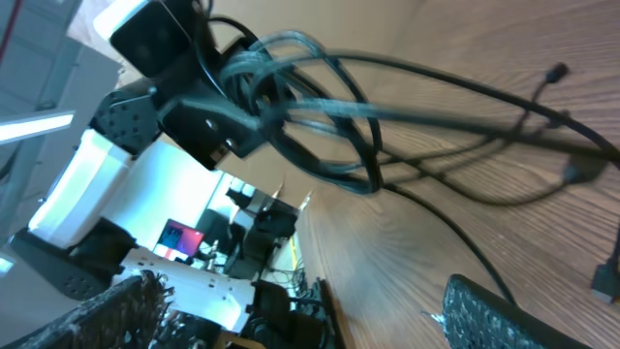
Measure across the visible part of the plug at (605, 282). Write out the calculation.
Physical span ≈ 2.8 cm
Edge pixels: (605, 264), (605, 301)
Apparent span = 301 - 264 = 37 px
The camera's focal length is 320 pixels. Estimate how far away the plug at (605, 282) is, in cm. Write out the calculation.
Depth = focal length × physical span / apparent span = 320 × 2.8 / 37 = 24.2 cm
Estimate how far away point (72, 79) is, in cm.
279.9
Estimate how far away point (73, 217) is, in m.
0.380
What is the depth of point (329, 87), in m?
1.001
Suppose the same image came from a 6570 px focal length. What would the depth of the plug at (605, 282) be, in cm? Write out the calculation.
Depth = focal length × physical span / apparent span = 6570 × 2.8 / 37 = 497.2 cm
